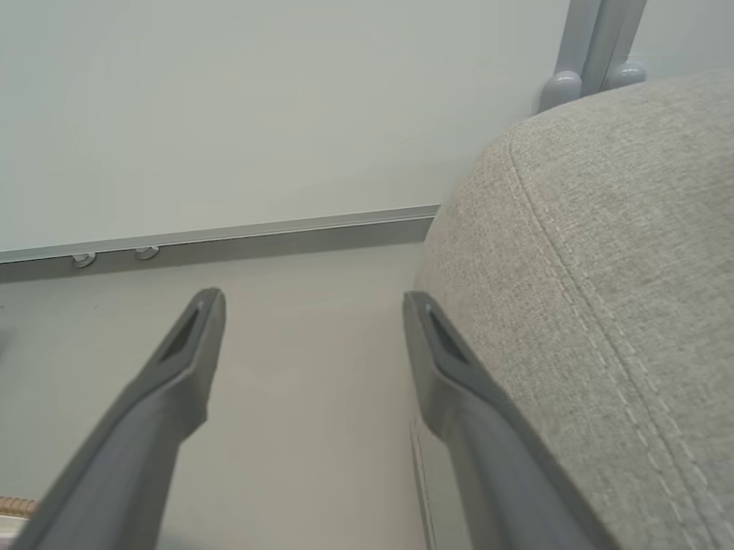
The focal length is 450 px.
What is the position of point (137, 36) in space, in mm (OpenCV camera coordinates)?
(-224, -236, 403)

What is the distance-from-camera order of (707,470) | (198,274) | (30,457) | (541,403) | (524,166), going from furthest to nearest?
(198,274)
(30,457)
(524,166)
(541,403)
(707,470)

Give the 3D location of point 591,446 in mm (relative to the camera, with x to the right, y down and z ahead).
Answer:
(65, 51, 143)

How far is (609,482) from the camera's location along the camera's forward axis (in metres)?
0.135

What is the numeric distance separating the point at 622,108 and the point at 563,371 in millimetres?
138

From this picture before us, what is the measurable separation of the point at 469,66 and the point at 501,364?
38.7cm

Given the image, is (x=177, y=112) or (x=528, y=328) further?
(x=177, y=112)

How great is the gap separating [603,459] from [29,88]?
0.568 m

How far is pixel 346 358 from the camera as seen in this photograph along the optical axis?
0.527 meters

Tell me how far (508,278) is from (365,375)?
0.340 m

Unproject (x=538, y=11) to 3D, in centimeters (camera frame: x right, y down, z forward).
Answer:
(16.2, -25.2, 44.5)

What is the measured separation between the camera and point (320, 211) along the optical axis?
58.3cm

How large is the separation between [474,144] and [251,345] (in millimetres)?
358

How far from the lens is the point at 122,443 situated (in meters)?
0.065

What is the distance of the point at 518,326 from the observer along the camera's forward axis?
18.2 cm

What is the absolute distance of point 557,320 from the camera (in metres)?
0.169

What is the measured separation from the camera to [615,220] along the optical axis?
177 millimetres

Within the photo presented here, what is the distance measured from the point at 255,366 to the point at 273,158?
0.249 meters

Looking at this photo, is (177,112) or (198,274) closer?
(177,112)

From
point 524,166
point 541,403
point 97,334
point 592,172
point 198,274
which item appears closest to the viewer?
point 541,403

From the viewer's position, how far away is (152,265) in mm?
651

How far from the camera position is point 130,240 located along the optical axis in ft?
1.909

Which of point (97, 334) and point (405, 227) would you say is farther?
point (405, 227)
